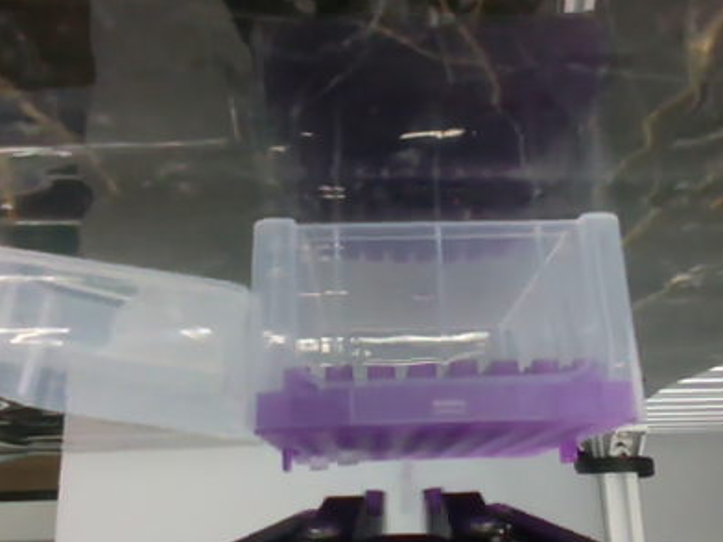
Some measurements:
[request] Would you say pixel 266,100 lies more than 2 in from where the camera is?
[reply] Yep
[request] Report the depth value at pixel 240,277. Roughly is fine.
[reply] 8 in
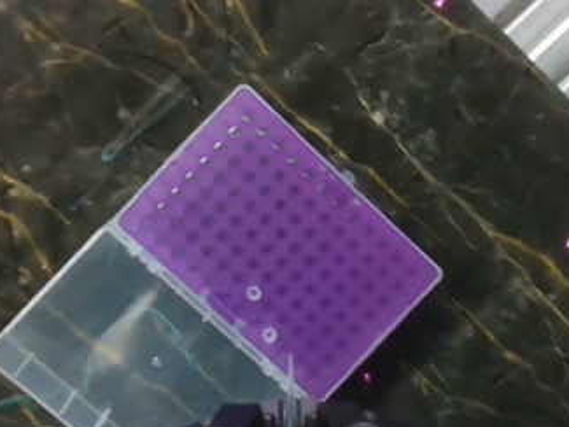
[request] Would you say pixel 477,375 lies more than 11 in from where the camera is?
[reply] Yep
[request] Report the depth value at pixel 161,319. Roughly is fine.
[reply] 15 in
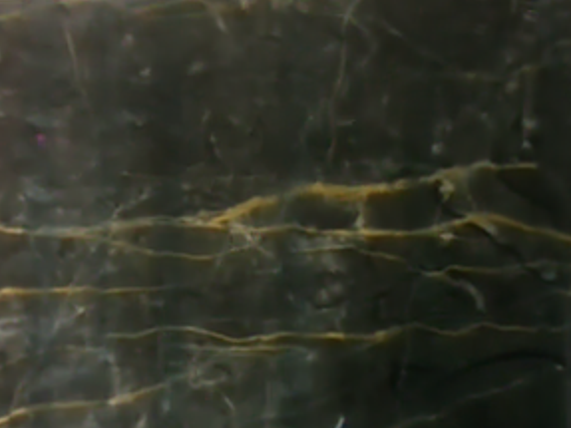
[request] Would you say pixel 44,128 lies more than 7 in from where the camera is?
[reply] Yep
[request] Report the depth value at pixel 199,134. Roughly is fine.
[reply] 11 in
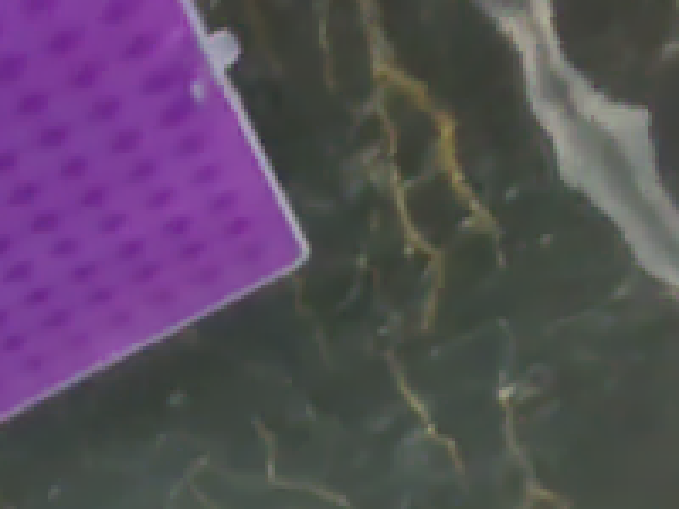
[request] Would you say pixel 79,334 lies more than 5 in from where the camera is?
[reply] Yep
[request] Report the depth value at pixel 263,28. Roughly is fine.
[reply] 12 in
